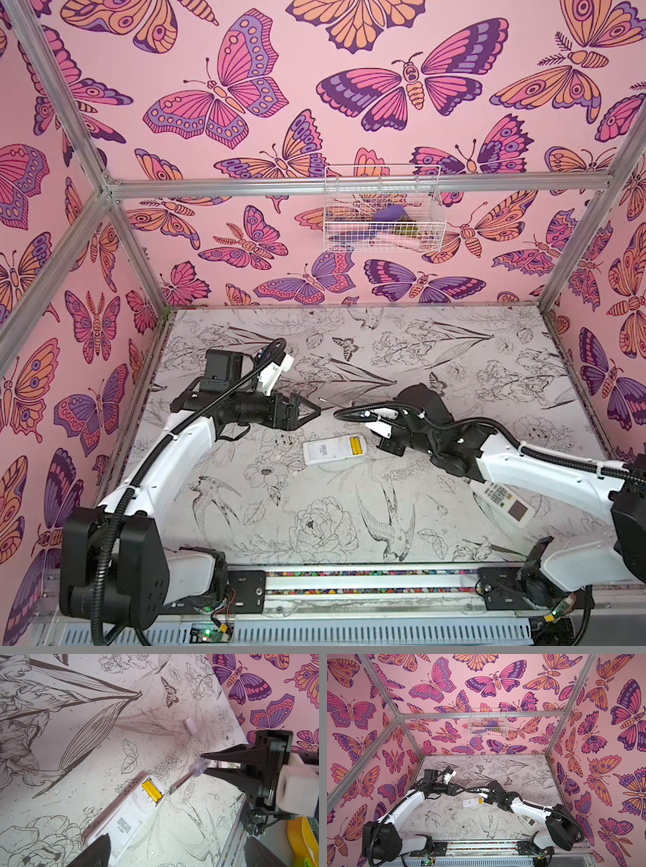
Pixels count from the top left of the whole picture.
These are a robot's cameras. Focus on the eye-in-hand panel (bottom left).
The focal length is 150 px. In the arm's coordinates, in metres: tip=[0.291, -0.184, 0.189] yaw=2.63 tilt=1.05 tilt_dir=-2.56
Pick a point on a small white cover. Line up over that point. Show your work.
Small white cover: at (191, 724)
Where the gripper would land: (99, 837)
Gap right in the image ~ 0.198 m
Gap up in the image ~ 0.278 m
Image right, in the arm's axes = (cos(yaw), sin(yaw)) = (cos(2.63), sin(2.63)) = (-0.872, 0.490)
Image up, in the arm's axes = (-sin(yaw), cos(yaw)) = (-0.490, -0.872)
Move = gap right * image right + gap up * image up = 0.198 * (-0.872, 0.490) + 0.278 * (-0.490, -0.872) = (-0.309, -0.145) m
Goal = tip + move = (0.291, -0.184) + (-0.309, -0.145) = (-0.018, -0.329) m
Distance to move = sqrt((-0.309)**2 + (-0.145)**2) = 0.341 m
Lined up before the move (within 0.02 m)? 0.341 >= 0.02, so no
